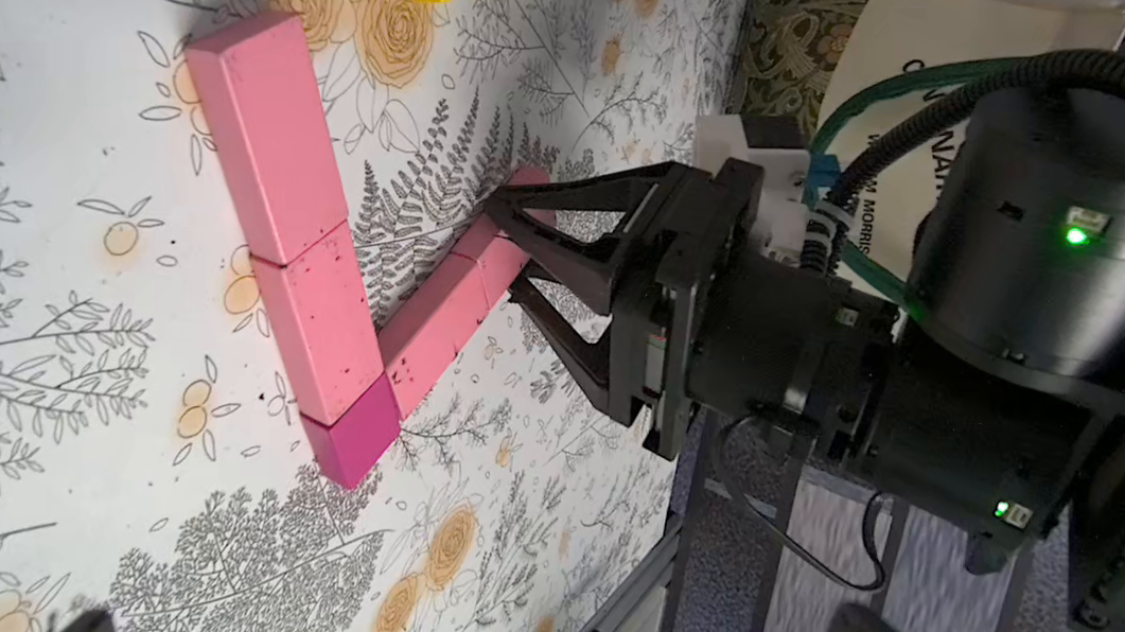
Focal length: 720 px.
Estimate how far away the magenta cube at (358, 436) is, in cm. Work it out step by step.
Actual size: about 3.3 cm
Edges: (316, 459), (400, 415)
Size in pixels = sqrt((400 - 316)^2 + (459 - 415)^2) = 95 px
Distance = focal length * actual size / size in pixels = 720 * 3.3 / 95 = 25.0 cm
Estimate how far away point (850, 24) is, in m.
0.506
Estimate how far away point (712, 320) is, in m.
0.251
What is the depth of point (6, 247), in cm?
15.7
